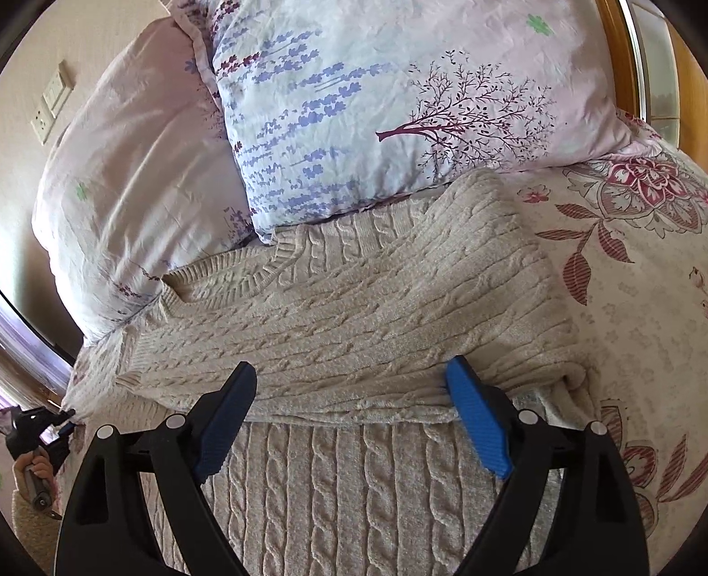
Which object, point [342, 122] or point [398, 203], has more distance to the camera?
point [398, 203]
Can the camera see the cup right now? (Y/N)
N
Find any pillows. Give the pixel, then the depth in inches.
[397, 109], 6.4 inches
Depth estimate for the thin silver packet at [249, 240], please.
I'd need a view that shows the thin silver packet, and this one doesn't.
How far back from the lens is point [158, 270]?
11.0 inches
